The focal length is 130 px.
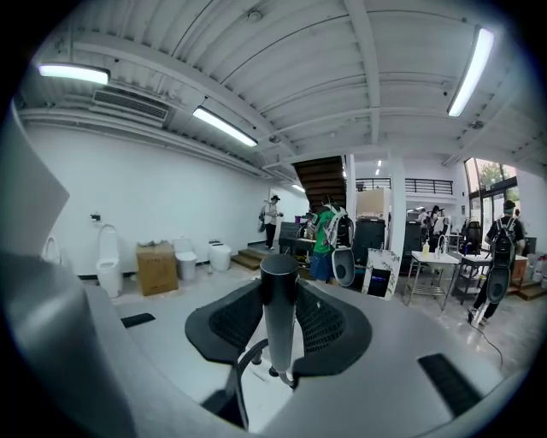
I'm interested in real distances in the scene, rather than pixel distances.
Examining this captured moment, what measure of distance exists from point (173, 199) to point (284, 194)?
4280mm

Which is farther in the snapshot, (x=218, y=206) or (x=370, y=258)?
(x=218, y=206)

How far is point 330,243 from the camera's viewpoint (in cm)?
145.3

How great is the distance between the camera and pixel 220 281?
216.7 cm

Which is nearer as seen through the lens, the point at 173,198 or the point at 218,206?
the point at 173,198

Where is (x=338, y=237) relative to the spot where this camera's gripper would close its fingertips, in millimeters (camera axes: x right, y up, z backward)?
(737, -195, -1385)

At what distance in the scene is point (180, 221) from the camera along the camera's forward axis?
7.711 ft

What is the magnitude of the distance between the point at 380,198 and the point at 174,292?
4.920 meters

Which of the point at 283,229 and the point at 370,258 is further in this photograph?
the point at 283,229

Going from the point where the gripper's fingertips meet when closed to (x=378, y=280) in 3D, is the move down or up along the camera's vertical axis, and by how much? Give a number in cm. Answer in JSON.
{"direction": "down", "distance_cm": 86.5}

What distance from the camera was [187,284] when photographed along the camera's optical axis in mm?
1835

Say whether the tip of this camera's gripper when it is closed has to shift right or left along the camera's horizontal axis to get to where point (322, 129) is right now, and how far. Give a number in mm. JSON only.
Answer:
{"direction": "right", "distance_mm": 830}

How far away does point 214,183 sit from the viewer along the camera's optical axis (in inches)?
116.87

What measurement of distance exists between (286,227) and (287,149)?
178.9 centimetres

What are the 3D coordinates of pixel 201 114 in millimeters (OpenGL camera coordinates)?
(-1020, 1360, -1283)

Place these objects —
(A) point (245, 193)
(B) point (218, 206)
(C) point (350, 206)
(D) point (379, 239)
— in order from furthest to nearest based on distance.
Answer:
(A) point (245, 193) → (B) point (218, 206) → (C) point (350, 206) → (D) point (379, 239)

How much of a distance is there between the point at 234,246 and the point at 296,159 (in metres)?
2.899

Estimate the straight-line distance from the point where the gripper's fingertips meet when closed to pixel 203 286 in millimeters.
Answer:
2468

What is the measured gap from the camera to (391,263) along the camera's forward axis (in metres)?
1.409

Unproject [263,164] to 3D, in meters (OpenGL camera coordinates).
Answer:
(-0.459, 1.627, -3.819)

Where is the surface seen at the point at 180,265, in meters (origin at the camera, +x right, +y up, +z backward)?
(-1.725, -0.856, -1.880)

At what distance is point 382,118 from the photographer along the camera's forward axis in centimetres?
142.2

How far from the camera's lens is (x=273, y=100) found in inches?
58.80

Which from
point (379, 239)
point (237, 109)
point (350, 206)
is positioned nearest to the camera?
point (237, 109)

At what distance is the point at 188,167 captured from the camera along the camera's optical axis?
240.8 centimetres

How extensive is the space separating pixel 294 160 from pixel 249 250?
110.63 inches

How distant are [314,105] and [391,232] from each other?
7.846 feet
